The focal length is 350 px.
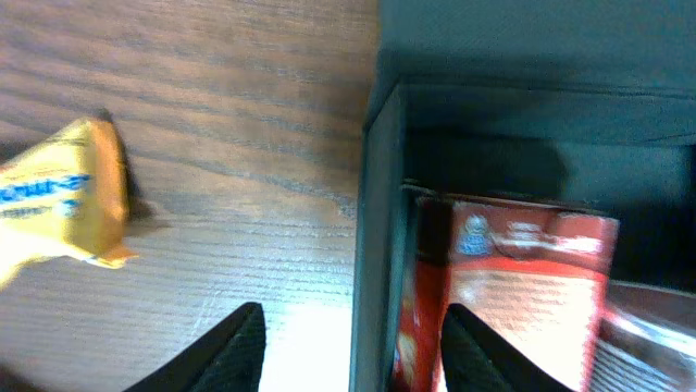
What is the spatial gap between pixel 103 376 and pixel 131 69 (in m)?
0.143

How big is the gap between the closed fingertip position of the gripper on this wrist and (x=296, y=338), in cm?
8.1

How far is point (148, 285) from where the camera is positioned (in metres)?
0.163

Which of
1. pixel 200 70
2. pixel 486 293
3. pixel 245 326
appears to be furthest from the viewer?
pixel 200 70

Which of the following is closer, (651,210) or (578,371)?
(578,371)

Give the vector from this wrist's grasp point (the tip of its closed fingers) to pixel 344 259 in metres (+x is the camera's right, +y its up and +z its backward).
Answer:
(-0.002, 0.005, -0.068)

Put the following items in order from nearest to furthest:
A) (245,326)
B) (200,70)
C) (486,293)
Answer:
(245,326) → (486,293) → (200,70)

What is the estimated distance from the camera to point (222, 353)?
0.221 ft

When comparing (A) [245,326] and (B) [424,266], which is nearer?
(A) [245,326]

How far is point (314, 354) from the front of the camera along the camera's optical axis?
0.166 metres

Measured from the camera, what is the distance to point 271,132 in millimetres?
159

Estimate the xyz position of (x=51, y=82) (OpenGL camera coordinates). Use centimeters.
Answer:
(-13.4, 5.1, -15.6)

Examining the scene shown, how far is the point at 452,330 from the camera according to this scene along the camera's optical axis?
8.4cm

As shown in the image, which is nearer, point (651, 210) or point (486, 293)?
point (486, 293)

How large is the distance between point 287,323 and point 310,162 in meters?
0.076

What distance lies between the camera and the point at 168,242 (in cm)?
16.1

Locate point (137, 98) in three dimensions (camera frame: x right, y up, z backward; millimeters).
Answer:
(-96, 44, -157)

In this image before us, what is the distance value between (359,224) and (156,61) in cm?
11.6

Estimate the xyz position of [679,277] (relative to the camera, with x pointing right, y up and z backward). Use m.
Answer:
(0.152, -0.037, -0.162)

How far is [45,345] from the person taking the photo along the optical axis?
6.46 inches

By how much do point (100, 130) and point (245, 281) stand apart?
9.1cm

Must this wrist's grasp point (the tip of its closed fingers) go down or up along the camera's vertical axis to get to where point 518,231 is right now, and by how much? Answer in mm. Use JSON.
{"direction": "up", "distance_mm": 22}

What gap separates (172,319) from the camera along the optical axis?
0.538 ft

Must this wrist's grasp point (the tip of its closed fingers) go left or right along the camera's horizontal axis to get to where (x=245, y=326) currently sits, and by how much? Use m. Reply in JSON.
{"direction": "left", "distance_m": 0.023}

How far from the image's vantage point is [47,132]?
0.158 m

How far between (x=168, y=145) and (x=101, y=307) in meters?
0.082

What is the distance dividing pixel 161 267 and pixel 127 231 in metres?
0.022
